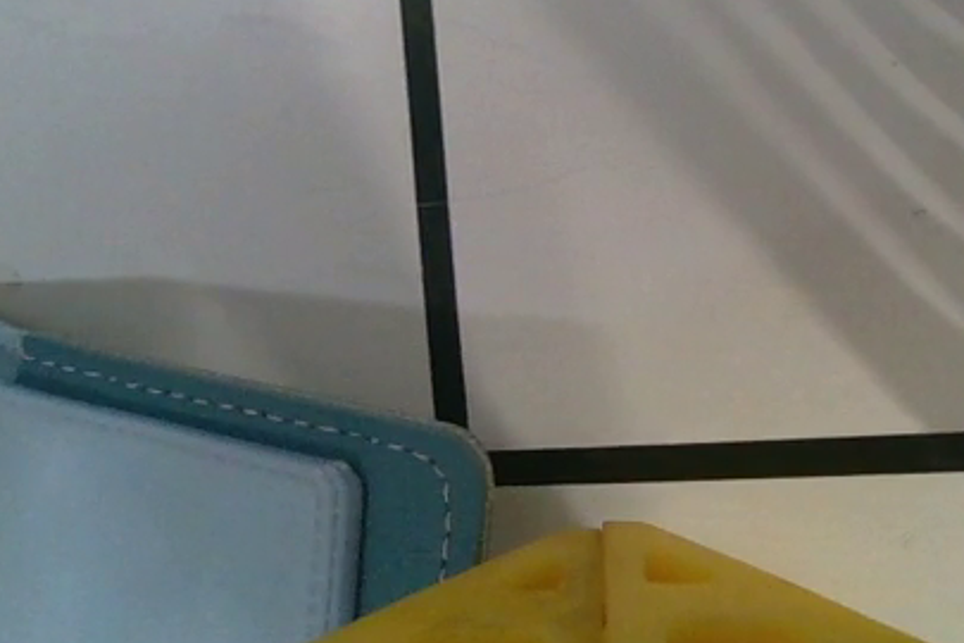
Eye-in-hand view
lateral offset of the wallet at (74, 537) from the gripper fingers (inches)? Roughly is fine. Tell me briefly.
Answer:
Maybe 2 in to the left.
